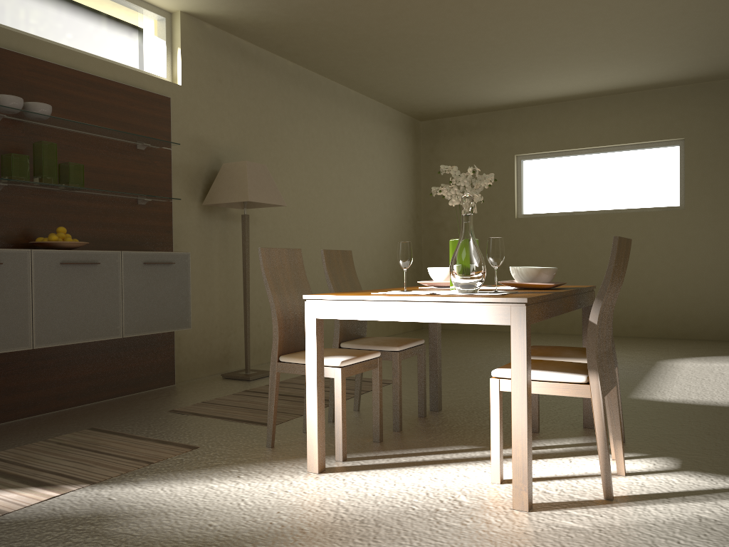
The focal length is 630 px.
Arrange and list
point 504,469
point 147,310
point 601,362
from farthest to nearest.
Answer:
point 147,310 > point 504,469 > point 601,362

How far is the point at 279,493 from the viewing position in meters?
2.56

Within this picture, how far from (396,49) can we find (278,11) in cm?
137

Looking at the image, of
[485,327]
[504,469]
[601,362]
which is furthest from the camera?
[485,327]

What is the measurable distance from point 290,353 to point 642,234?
19.3ft

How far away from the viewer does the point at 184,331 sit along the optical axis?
5.11 m

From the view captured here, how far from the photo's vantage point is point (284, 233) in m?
6.28

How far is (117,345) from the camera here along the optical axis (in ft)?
14.8

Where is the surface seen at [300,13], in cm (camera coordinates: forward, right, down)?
(519, -53, -213)

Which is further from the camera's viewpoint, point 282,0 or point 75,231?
point 282,0

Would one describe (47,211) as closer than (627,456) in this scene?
No

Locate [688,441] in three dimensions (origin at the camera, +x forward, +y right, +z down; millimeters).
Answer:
(3212, 1646, 856)

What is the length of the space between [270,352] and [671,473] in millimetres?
4022

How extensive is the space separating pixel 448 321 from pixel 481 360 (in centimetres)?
375

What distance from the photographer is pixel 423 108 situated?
8.36m

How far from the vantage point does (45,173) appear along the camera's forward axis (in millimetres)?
3809

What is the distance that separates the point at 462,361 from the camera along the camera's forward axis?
19.7ft

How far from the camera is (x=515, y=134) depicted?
843 centimetres

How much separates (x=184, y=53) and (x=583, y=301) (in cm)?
374

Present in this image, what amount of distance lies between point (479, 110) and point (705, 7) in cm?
358

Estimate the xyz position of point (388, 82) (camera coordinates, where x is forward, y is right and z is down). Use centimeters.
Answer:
(715, 27, -216)

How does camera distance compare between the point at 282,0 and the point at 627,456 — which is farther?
the point at 282,0

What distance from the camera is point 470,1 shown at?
4993 millimetres
